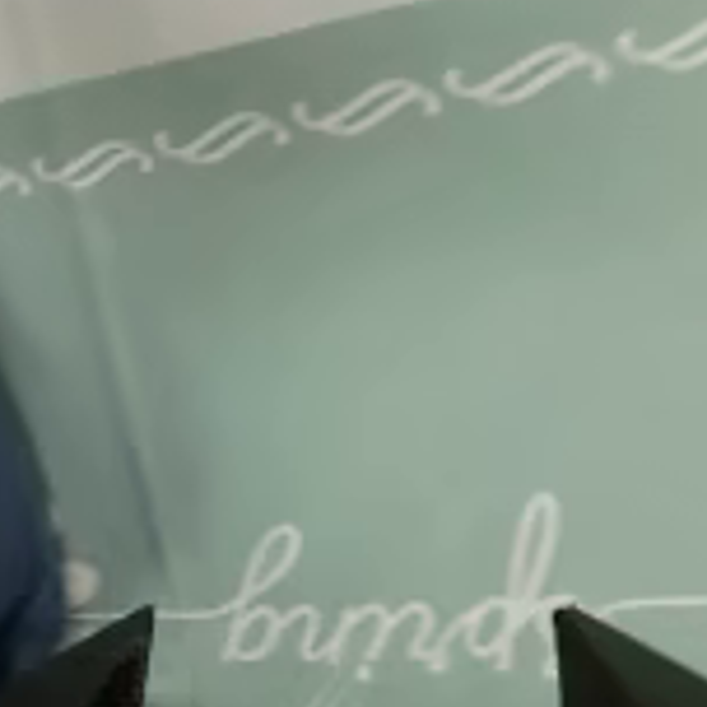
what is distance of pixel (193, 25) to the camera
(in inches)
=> 9.8 in.
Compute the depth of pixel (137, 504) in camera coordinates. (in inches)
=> 11.2 in, roughly.
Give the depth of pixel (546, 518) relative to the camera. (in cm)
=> Somewhere near 24.6 cm.
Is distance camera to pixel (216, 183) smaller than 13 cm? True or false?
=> false
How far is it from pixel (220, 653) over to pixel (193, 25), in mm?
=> Looks like 161 mm.
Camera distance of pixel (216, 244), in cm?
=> 26.1 cm, roughly.
